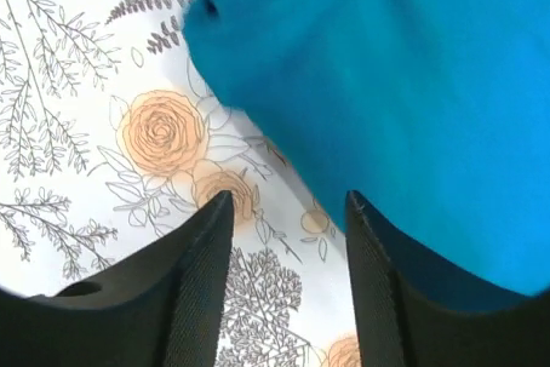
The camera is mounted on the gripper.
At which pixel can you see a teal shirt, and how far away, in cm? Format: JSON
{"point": [486, 51], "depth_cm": 19.0}

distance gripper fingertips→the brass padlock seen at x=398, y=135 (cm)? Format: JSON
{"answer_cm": null}

